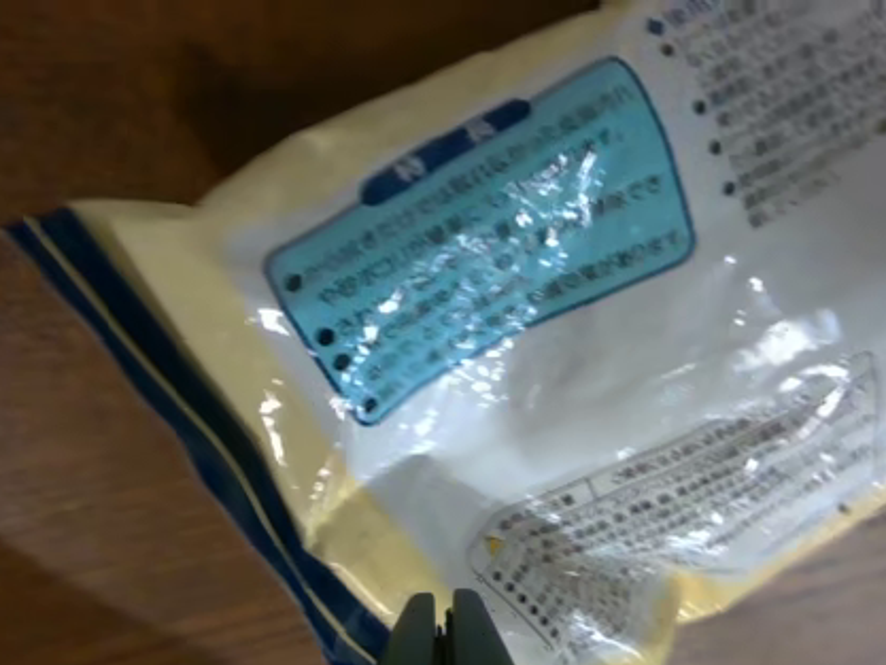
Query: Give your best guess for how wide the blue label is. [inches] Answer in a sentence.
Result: I'd put it at 1.2 inches.
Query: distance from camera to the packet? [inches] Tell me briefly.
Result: Close to 4.2 inches.
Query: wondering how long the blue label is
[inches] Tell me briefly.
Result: Probably 2.3 inches.
